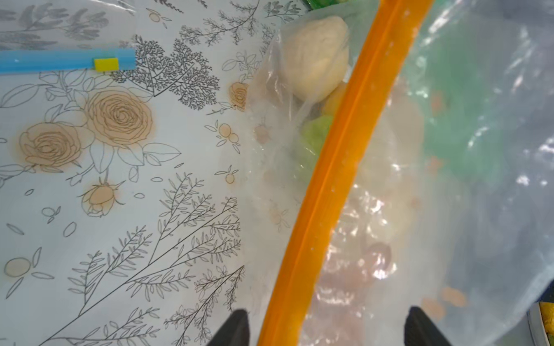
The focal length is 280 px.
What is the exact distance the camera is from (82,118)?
20.5 centimetres

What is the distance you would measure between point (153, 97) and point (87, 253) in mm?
111

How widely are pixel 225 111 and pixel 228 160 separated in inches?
1.74

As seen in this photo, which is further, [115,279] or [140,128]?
[140,128]

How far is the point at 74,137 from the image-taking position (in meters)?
0.200

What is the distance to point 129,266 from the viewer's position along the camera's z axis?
0.200m

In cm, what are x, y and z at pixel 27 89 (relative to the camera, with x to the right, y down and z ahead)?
(-14.6, -4.7, 19.3)

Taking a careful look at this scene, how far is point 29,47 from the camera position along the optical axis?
0.650 ft

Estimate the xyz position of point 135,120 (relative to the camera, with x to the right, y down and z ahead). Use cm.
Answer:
(-10.0, -3.6, 22.3)

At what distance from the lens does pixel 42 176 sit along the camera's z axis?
0.613 feet

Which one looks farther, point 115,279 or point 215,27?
point 215,27

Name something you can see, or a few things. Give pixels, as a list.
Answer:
- orange seal (362,125)

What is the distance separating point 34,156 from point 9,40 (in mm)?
69

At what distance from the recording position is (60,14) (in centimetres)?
21.2

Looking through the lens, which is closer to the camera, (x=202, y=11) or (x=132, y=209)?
(x=132, y=209)

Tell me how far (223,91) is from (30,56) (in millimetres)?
127

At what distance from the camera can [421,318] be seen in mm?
82

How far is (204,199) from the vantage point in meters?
0.238
